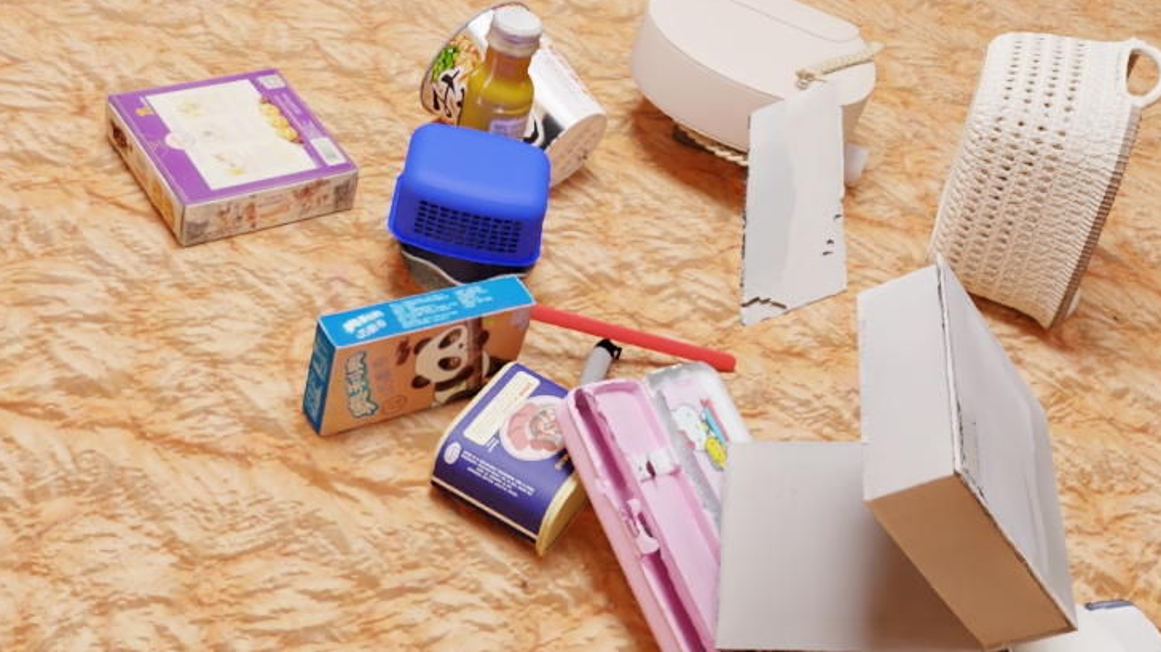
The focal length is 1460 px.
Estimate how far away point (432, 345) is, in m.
0.981
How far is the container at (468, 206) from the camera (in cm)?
107.6
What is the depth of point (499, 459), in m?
0.953
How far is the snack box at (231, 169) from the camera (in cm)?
113.9
